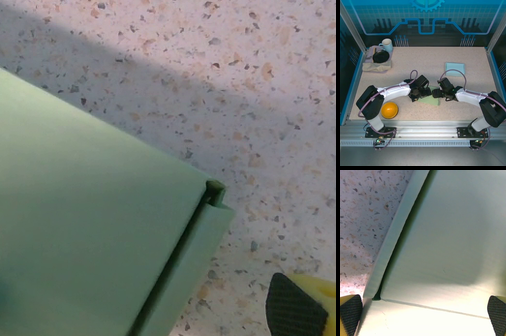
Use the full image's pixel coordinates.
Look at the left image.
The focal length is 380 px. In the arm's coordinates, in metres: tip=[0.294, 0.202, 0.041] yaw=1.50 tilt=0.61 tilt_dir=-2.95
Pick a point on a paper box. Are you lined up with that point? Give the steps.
Paper box: at (2, 207)
Spot straight below the gripper: (125, 293)
Error right in the image ≈ -0.031 m
Error up in the image ≈ 0.022 m
Image right, in the arm's axes = (cos(yaw), sin(yaw)) = (cos(1.50), sin(1.50)) = (0.071, 0.997)
Image up, in the arm's axes = (-sin(yaw), cos(yaw)) = (-0.997, 0.071)
Move = error right × image right + error up × image up = -0.031 × (0.071, 0.997) + 0.022 × (-0.997, 0.071) = (-0.024, -0.029) m
Target = tip + move = (0.294, 0.202) + (-0.024, -0.029) = (0.270, 0.173) m
Length of the move = √((-0.024)² + (-0.029)²) = 0.038 m
Lined up (within 0.02 m)? 0.038 ≥ 0.02, so no
